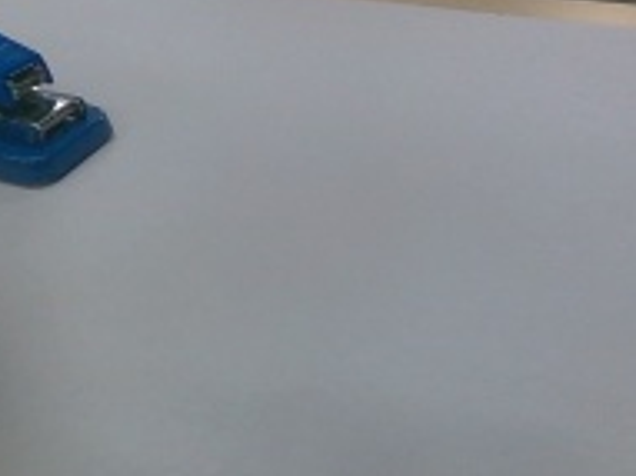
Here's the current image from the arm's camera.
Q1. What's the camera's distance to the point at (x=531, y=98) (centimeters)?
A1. 31.4cm

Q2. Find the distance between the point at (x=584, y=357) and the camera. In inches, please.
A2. 7.7in

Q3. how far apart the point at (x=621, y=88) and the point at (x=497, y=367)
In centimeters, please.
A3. 18.2cm

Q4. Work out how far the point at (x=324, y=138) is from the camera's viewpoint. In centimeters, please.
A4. 28.7cm

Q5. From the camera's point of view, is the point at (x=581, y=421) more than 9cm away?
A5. Yes

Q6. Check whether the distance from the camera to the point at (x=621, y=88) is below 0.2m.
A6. No

